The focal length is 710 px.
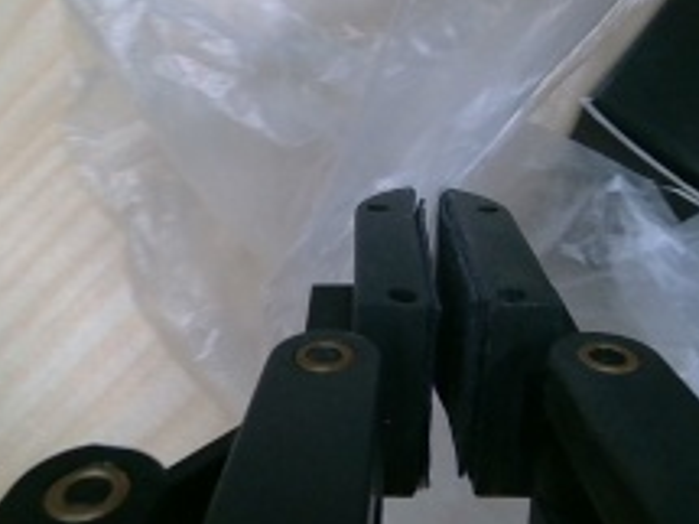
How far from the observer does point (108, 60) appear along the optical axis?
16.6 centimetres

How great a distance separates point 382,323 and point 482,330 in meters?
0.012

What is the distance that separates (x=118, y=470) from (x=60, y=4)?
14.5 cm

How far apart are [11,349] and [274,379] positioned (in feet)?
0.333

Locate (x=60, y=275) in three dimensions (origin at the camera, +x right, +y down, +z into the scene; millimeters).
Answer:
(-62, 3, 155)

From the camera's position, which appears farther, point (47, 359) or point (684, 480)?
point (47, 359)

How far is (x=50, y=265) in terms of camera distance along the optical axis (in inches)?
6.12

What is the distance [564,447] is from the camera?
69 mm

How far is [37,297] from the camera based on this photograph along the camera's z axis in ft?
0.504

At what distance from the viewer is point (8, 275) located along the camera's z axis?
155 mm

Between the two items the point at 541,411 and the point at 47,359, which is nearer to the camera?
the point at 541,411

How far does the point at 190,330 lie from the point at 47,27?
8.5cm

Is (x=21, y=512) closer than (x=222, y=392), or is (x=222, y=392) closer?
(x=21, y=512)

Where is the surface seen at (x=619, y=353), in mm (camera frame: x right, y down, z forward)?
(29, 10, 74)

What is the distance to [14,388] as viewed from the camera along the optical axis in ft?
0.488

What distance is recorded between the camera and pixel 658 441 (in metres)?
0.061

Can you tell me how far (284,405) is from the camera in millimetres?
68
